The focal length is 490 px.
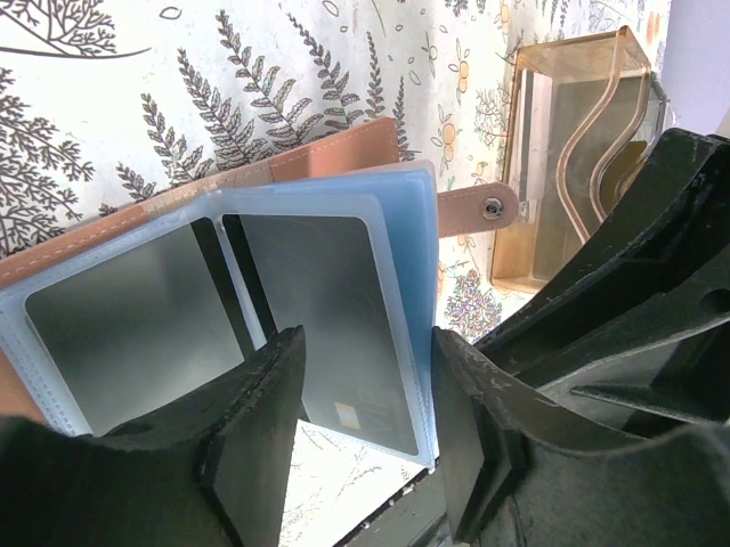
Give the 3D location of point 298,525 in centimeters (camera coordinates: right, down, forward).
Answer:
(-2.9, 11.1, 21.4)

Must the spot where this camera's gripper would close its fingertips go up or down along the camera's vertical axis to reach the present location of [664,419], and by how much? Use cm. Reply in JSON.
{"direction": "down", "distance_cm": 2.7}

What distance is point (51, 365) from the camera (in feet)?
0.40

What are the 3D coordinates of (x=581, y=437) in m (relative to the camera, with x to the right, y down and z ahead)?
(0.030, 0.023, 0.067)

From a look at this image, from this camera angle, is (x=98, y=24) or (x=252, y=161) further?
(x=252, y=161)

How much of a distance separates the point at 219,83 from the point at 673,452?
0.15 m

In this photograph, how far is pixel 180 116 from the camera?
0.14 meters

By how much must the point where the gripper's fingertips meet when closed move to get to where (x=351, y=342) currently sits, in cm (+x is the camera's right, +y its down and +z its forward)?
(-0.5, 0.1, -0.1)

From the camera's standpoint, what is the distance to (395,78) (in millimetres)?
220

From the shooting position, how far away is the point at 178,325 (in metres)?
0.14

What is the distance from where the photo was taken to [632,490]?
41 mm

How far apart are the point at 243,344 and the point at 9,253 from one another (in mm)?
70

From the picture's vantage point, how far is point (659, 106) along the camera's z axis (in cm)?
38.6

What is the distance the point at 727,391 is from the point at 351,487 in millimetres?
166

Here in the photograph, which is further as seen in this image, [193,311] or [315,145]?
[315,145]

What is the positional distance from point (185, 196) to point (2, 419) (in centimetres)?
12.1

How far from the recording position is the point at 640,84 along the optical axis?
32.8 cm

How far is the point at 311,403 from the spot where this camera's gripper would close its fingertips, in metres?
0.04

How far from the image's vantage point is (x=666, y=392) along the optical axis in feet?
0.49

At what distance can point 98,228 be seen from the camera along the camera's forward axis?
13.0 centimetres

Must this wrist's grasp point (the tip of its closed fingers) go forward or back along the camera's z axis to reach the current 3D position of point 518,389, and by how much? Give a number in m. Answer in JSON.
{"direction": "back", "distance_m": 0.056}

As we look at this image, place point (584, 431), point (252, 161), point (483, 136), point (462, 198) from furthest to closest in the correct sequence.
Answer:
point (483, 136) → point (462, 198) → point (252, 161) → point (584, 431)

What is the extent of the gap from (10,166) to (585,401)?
166 mm

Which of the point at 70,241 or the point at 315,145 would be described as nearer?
the point at 70,241

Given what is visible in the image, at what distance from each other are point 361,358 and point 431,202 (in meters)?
0.05

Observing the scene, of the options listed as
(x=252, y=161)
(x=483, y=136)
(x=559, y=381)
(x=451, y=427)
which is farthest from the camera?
(x=483, y=136)

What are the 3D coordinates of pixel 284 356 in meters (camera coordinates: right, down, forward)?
(-0.019, 0.020, 0.117)
